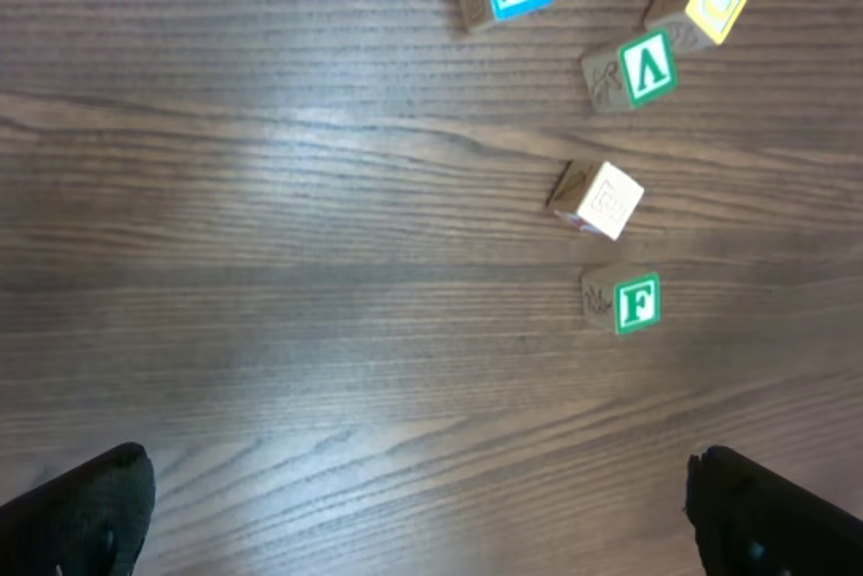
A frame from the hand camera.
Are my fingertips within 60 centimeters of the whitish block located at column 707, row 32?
Yes
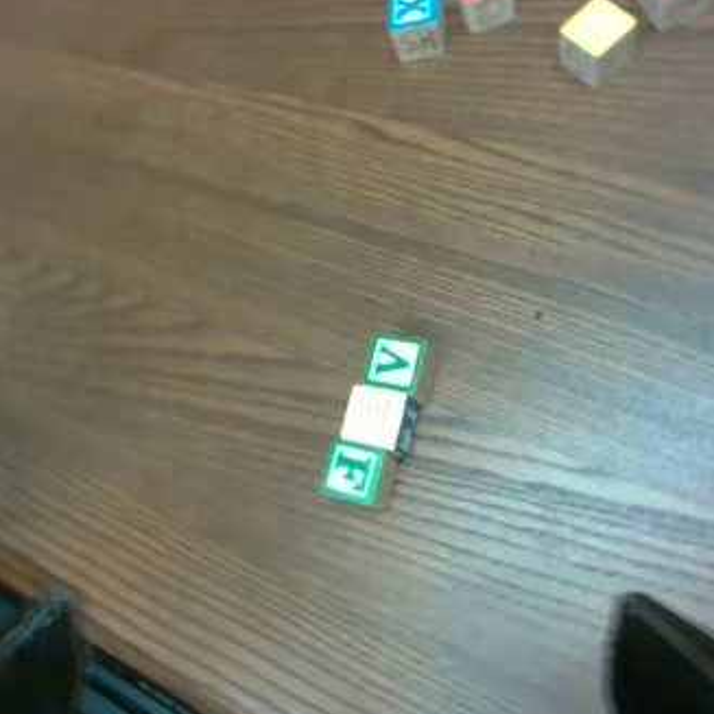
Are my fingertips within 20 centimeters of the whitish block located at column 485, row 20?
No
